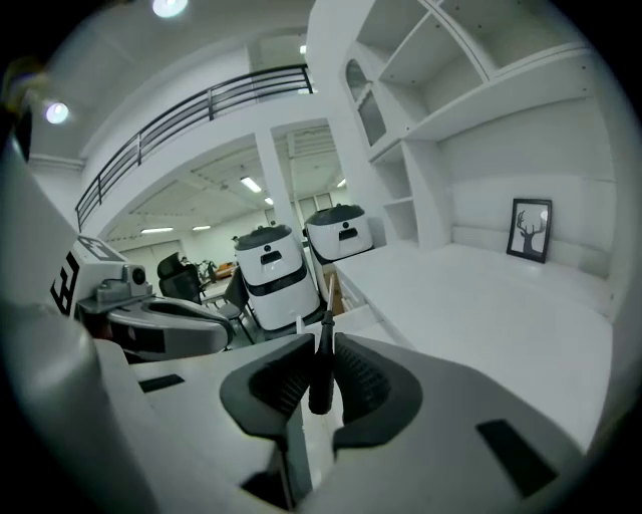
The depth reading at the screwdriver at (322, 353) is 0.10 m.
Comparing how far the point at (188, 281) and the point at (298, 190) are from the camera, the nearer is the point at (188, 281).
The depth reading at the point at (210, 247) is 3.97 m.
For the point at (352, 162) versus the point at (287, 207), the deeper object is the point at (287, 207).
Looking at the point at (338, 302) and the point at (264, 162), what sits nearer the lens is the point at (338, 302).
